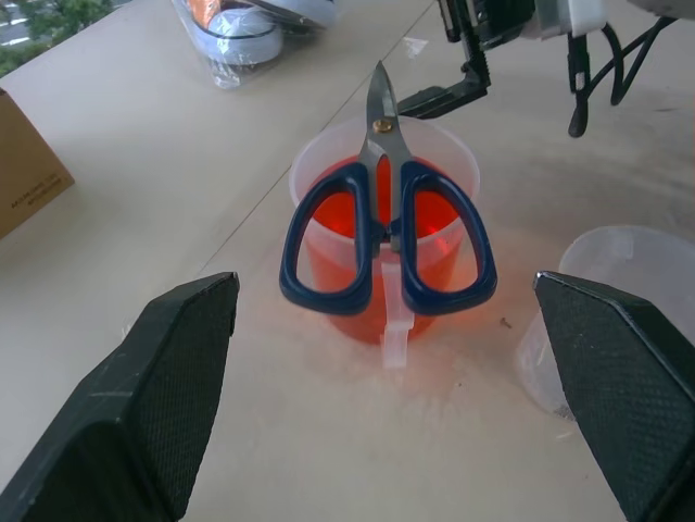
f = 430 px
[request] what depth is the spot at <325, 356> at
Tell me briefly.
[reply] About 261 millimeters from the camera.
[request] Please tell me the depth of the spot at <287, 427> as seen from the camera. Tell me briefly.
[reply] About 236 millimeters from the camera.
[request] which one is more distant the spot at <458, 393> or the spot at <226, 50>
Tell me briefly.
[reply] The spot at <226, 50> is farther.
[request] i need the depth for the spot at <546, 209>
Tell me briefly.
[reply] It's 323 millimeters away.
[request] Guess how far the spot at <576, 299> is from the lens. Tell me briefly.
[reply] 84 millimeters.
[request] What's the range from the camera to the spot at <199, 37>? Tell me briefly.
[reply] The spot at <199, 37> sits about 484 millimeters away.
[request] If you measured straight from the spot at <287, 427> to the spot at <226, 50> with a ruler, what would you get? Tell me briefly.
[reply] Somewhere around 387 millimeters.
